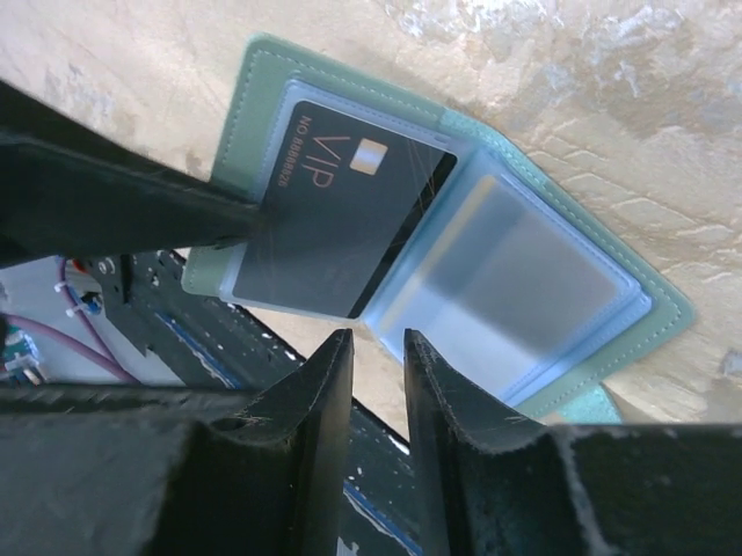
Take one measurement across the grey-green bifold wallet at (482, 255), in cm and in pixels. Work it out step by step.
Real size ~ 14.6 cm
Edges: (217, 159), (683, 328)
Size in the image = sqrt((683 - 217)**2 + (328 - 159)**2) = 496 px
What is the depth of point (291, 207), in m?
0.147
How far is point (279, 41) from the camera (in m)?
0.115
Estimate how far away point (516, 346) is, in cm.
16.1
